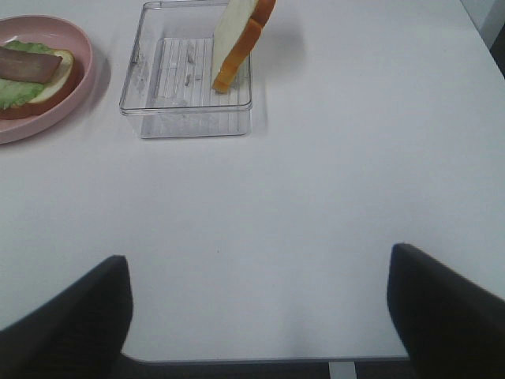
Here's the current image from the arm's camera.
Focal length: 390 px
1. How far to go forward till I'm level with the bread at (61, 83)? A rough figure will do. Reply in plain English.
To be level with the bread at (61, 83), the gripper must still advance 36 cm.
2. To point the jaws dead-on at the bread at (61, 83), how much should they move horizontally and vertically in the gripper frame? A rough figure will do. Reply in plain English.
For the TCP to aim directly at the bread at (61, 83), the required in-plane correction is 21 cm to the left and 1 cm up.
